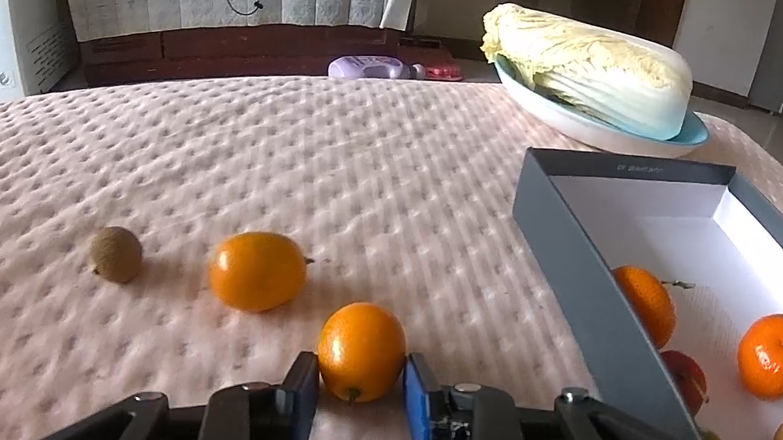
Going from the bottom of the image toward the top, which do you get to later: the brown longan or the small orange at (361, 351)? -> The brown longan
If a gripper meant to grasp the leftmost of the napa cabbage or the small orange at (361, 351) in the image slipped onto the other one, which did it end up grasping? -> The napa cabbage
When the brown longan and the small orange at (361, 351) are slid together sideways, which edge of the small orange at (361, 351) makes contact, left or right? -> Left
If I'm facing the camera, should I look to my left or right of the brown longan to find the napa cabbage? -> Left
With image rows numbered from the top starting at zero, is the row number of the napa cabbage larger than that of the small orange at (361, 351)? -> No
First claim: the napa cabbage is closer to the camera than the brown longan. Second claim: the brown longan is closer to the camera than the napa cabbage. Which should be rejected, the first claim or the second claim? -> The first claim
